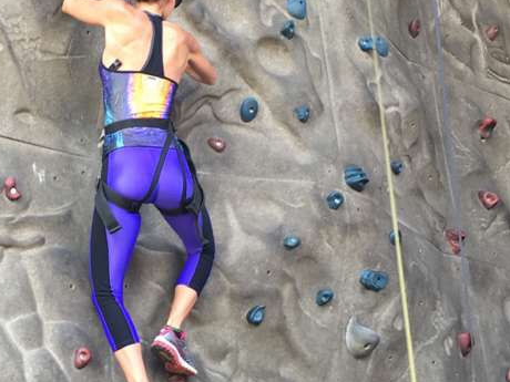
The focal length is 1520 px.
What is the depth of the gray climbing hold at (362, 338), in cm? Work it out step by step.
Edges: (355, 318), (356, 359)
Actual size ≈ 13.7 cm
Size in the image = √((356 − 355)² + (359 − 318)²) = 41 px
Depth = focal length × actual size / size in the image = 1520 × 13.7 / 41 = 507.9 cm
